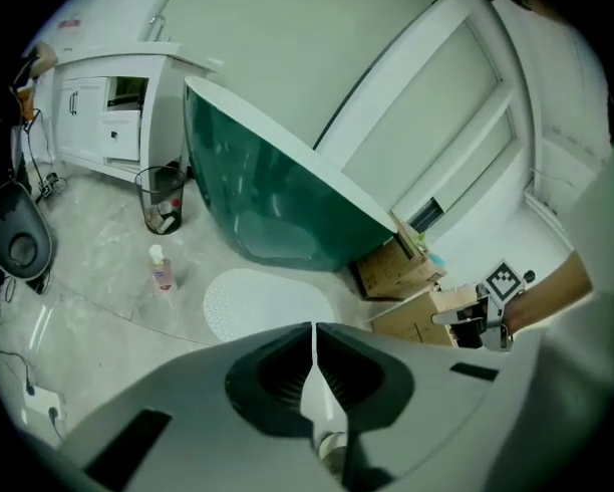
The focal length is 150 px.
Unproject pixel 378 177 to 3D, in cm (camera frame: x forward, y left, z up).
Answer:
(144.5, -76.2, 74.0)

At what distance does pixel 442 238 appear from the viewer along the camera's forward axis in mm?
2002

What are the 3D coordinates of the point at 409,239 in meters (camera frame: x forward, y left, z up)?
(1.014, -0.779, 0.048)

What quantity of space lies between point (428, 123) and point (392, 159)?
0.551 metres

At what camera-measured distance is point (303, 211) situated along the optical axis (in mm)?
598

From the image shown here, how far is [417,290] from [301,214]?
5.044 ft

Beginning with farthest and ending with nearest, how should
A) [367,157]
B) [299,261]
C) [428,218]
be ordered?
1. [428,218]
2. [367,157]
3. [299,261]

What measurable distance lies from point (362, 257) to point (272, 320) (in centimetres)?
97.7

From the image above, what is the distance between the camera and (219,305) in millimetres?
654

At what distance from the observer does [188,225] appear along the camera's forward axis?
2.636ft

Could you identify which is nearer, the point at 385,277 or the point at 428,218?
the point at 385,277

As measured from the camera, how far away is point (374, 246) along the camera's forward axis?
38.72 inches

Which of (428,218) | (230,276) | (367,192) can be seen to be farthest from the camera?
(428,218)

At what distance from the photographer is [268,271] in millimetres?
933

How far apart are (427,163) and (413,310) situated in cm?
160.9

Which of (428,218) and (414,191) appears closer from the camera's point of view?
(414,191)

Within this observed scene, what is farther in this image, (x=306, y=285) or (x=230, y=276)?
(x=306, y=285)

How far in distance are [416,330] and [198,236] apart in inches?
59.12

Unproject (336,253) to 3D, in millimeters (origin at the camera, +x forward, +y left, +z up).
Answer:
(959, -189, -49)

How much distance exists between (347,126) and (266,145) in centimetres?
97.2

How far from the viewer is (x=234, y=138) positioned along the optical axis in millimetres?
341

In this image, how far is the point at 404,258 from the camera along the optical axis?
1004mm

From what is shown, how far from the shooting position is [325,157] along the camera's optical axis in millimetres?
1153
